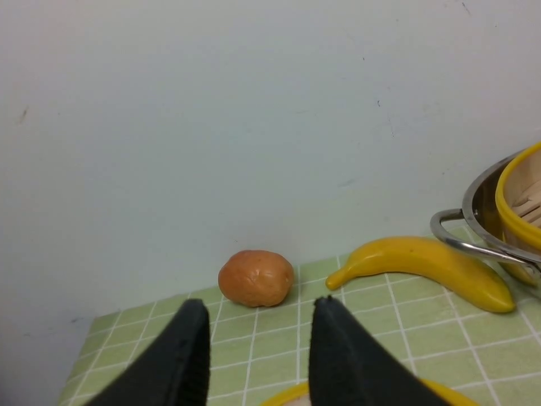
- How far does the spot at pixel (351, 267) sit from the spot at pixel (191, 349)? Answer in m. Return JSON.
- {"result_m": 0.398}
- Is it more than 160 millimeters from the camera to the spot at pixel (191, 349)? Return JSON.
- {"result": false}
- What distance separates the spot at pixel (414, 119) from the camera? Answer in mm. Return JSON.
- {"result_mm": 464}
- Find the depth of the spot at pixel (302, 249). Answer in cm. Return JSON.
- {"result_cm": 52.4}
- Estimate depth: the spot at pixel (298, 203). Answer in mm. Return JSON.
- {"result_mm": 501}
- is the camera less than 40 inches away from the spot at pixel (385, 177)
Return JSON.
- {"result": true}
